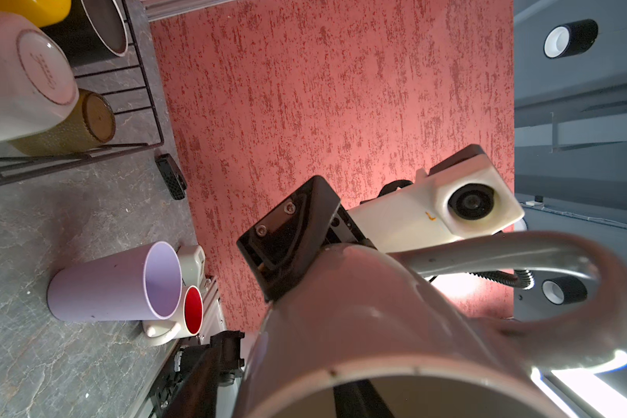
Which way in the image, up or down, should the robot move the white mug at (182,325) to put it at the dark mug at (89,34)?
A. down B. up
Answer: B.
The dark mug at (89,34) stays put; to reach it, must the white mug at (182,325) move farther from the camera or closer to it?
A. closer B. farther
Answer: A.
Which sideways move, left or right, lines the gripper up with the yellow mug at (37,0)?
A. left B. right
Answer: A.
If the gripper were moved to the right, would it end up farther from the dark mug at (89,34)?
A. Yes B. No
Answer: A.
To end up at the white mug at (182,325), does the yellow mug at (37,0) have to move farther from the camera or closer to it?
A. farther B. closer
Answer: A.
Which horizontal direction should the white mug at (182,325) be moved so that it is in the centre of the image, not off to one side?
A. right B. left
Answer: A.
